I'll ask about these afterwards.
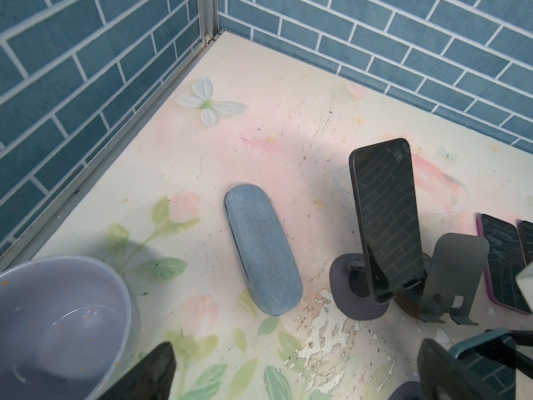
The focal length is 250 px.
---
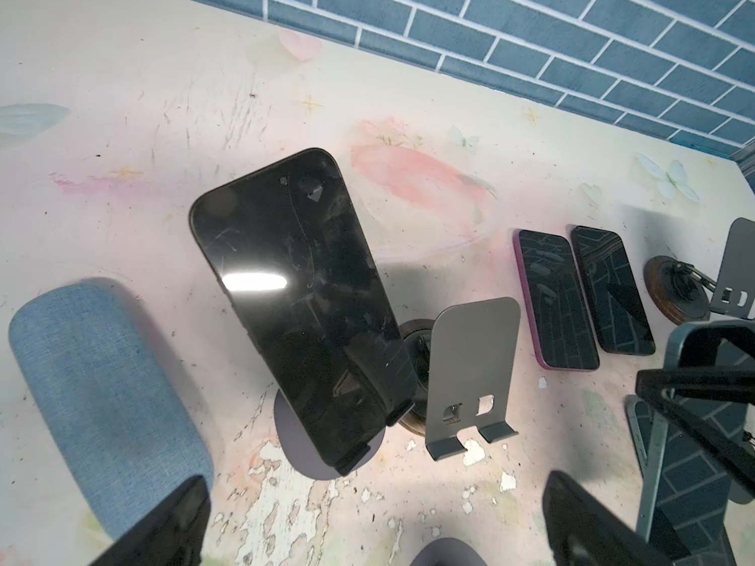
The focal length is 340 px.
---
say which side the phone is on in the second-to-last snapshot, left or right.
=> Right.
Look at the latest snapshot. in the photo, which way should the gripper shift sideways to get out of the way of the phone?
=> Left.
